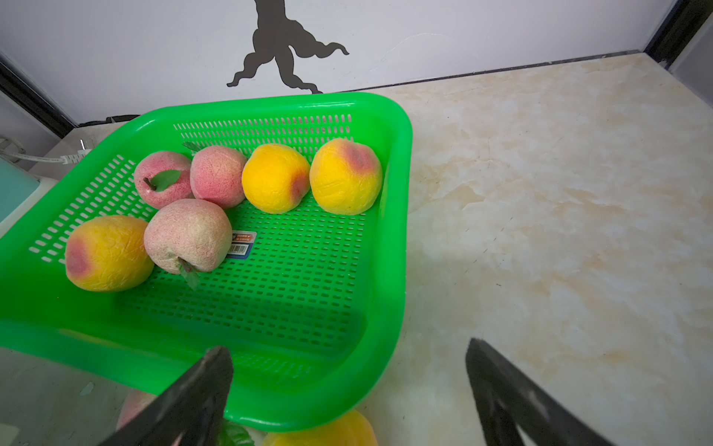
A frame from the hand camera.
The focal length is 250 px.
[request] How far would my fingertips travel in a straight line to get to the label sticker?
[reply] 24.9 cm
